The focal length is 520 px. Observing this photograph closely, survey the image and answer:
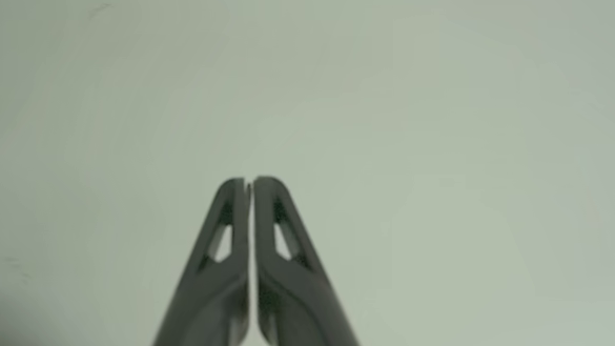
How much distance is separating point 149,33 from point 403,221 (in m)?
0.399

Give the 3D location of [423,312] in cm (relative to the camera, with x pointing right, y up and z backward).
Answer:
(16.8, -20.6, -79.2)

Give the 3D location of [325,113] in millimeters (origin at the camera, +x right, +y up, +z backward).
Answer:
(19, 70, -599)

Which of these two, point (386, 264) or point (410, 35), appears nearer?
point (410, 35)

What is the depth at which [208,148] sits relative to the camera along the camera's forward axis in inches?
23.81

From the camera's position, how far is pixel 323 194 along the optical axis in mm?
660

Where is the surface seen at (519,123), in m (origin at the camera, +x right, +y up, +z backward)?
(0.248, 0.059, -0.636)

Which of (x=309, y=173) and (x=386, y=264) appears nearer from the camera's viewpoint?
(x=309, y=173)

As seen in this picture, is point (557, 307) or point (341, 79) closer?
point (341, 79)

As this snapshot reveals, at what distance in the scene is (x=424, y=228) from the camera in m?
0.707

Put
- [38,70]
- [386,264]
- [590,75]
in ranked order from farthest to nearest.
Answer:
[386,264], [590,75], [38,70]

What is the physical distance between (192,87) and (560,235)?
52.9 cm

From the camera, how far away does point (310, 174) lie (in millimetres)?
642

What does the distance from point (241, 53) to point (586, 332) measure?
0.690 m

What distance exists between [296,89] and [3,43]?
0.326 metres

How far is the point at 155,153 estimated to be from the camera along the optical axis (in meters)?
0.599

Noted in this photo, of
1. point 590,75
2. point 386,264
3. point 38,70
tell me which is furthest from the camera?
point 386,264

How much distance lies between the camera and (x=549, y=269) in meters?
0.766

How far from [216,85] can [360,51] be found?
16.3 centimetres

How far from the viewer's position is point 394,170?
653 millimetres

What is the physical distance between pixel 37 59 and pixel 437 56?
0.440 m

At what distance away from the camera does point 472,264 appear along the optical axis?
750mm

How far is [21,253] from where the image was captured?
65.9 centimetres
